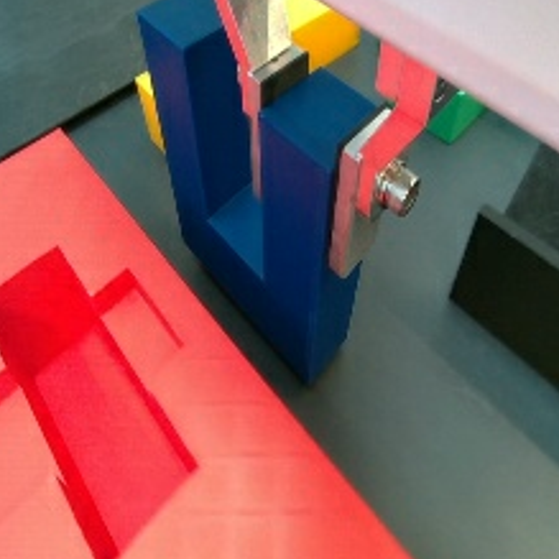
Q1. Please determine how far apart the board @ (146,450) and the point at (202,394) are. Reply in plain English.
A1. Close to 5.6 centimeters.

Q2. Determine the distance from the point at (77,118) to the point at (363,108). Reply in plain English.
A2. Close to 27.1 centimeters.

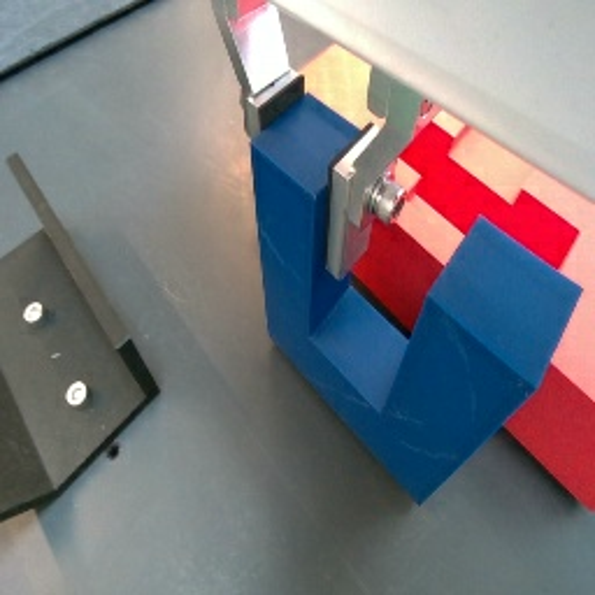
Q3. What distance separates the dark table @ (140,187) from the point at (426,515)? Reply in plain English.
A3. Straight line: 23.5 centimeters.

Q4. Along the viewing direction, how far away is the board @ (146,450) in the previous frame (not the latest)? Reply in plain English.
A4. 17.3 centimeters or so.

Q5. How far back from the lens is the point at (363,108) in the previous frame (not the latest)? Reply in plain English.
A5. 13.5 centimeters.

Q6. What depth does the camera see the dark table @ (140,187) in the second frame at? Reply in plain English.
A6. About 25.6 centimeters.

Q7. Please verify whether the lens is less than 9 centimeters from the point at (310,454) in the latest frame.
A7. No.

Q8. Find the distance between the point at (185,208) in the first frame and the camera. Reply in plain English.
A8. That's 21.9 centimeters.

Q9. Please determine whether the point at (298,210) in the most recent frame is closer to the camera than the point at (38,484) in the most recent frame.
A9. Yes.

